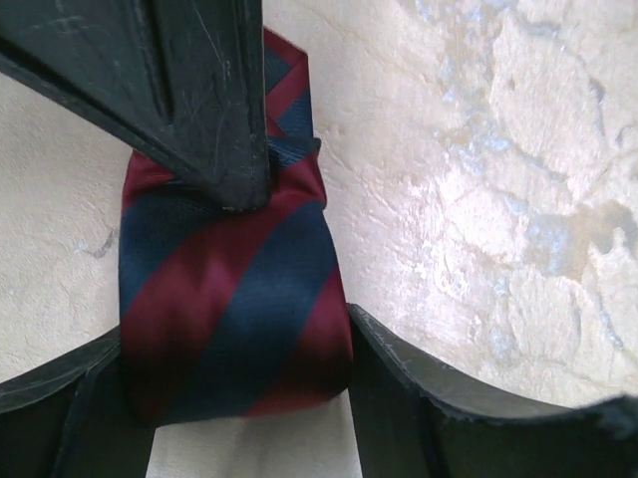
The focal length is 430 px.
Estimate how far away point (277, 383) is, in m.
0.114
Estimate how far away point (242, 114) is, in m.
0.101
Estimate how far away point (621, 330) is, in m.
0.163
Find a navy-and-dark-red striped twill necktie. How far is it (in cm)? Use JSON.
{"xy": [235, 329], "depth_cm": 11.1}
